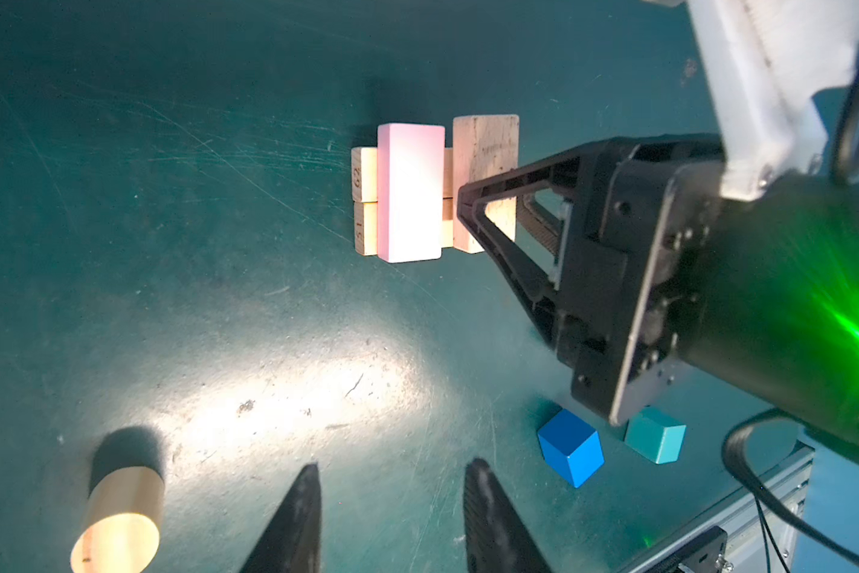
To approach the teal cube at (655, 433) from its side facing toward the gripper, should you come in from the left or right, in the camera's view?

left

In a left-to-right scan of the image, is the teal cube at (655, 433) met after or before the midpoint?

after

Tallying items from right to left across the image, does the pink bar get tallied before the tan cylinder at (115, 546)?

yes

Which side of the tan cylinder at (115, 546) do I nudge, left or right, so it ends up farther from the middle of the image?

right

